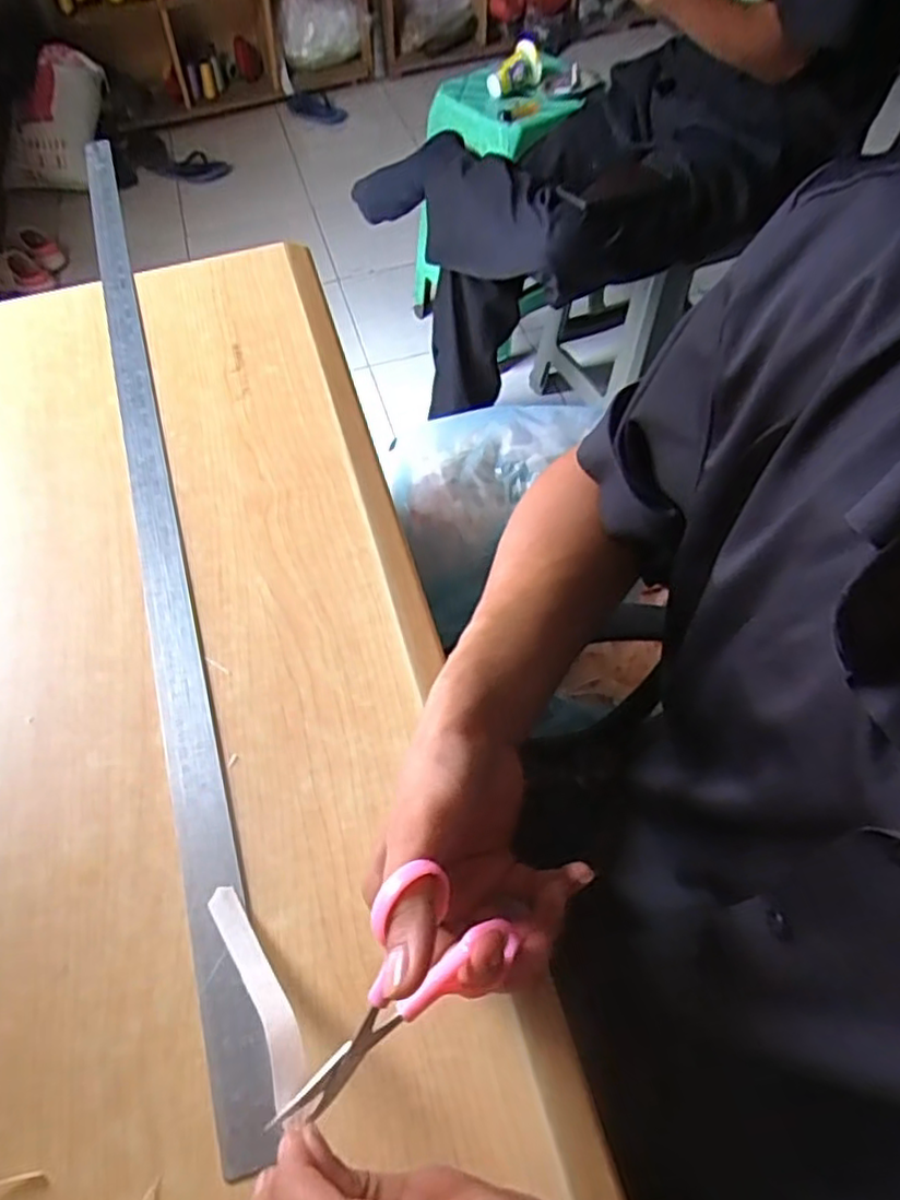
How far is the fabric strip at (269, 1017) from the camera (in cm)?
31.0
